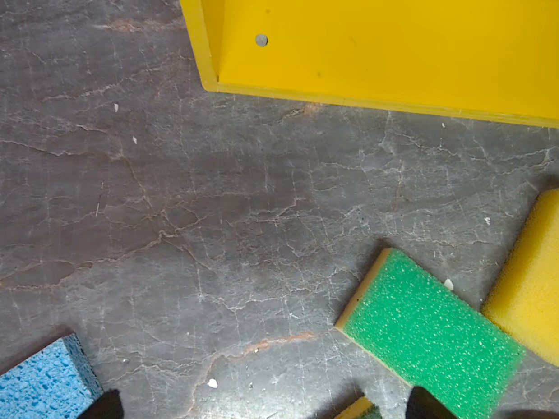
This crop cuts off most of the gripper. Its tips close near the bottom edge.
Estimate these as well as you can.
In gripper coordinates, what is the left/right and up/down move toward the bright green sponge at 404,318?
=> 97 millimeters to the right; 57 millimeters down.
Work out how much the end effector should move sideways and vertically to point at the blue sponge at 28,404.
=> 156 millimeters to the left; 99 millimeters down.
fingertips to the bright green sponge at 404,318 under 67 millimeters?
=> No.
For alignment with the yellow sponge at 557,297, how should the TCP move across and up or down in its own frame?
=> 205 millimeters to the right; 46 millimeters down.
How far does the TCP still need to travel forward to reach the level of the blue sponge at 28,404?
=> 70 millimeters.
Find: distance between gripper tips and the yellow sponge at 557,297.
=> 237 millimeters.
